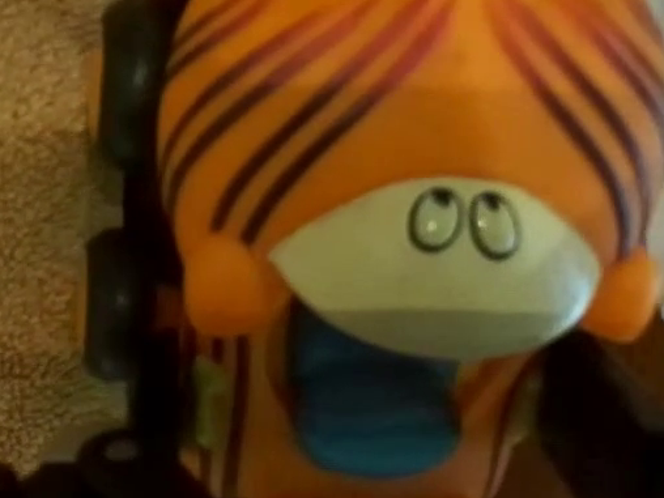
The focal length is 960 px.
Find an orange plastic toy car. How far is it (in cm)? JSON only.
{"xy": [386, 135], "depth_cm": 12.2}
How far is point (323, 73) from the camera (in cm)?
12.2
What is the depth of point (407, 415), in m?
0.145
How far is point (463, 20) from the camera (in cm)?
12.2
